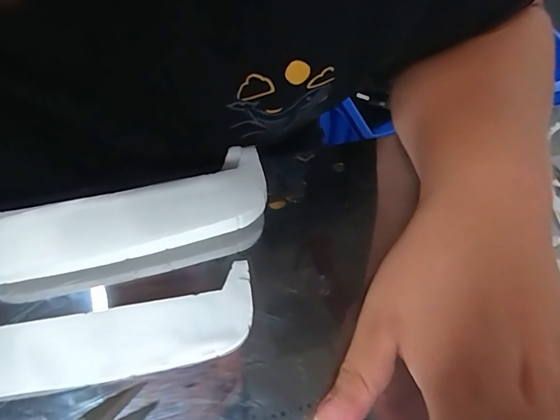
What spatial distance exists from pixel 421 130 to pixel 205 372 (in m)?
0.199

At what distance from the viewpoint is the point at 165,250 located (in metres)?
0.262

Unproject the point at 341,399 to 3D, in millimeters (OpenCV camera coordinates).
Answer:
(30, 95, 211)

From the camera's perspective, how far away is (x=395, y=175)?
341 mm

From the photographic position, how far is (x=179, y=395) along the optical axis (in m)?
0.225

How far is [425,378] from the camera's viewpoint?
0.198 metres

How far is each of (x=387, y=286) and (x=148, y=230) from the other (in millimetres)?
142

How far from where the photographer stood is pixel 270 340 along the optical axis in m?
0.247

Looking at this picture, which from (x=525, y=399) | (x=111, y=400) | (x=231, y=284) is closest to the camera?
(x=525, y=399)

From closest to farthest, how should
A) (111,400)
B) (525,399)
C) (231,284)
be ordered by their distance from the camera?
(525,399)
(111,400)
(231,284)

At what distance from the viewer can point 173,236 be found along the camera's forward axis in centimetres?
25.1

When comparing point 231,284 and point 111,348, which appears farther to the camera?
point 231,284

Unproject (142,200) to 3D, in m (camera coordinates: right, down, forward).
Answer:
(-0.086, -0.006, 0.256)

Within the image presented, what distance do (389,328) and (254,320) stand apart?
0.081m

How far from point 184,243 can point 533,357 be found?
0.191 m

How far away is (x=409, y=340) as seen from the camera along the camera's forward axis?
0.201 m

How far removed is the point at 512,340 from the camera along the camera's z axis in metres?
0.190

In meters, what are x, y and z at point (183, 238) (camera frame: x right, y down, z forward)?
(-0.061, 0.018, 0.258)

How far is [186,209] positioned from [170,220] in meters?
0.013

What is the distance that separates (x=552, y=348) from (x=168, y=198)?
213 millimetres

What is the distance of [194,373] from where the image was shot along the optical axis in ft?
0.759

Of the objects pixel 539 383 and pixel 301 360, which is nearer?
pixel 539 383
